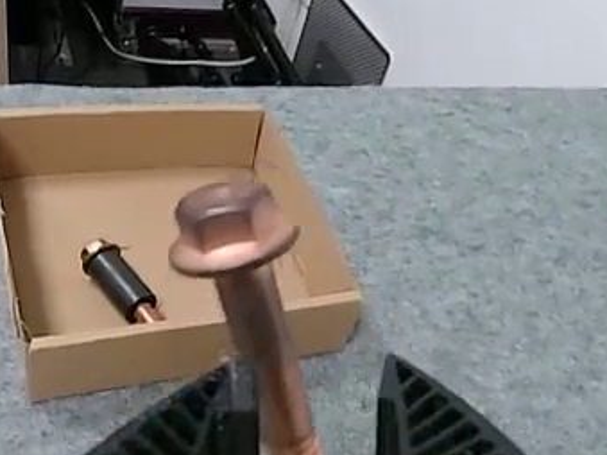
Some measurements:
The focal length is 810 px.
What is the distance between pixel (423, 446) and pixel (427, 60), measured point to point?
A. 51.3 centimeters
B. 112.6 centimeters
Answer: B. 112.6 centimeters
How much farther from the viewer is pixel (427, 60) than pixel (581, 138)?
A. 102.6 centimeters
B. 58.0 centimeters
C. 181.5 centimeters
D. 321.0 centimeters
Answer: B. 58.0 centimeters
How far off is pixel (581, 138) from pixel (101, 344)?
A. 41.0 centimeters
B. 27.0 centimeters
Answer: A. 41.0 centimeters
Guess how far pixel (324, 147) is from the lens.
A. 26.7 centimeters
B. 55.9 centimeters
Answer: B. 55.9 centimeters
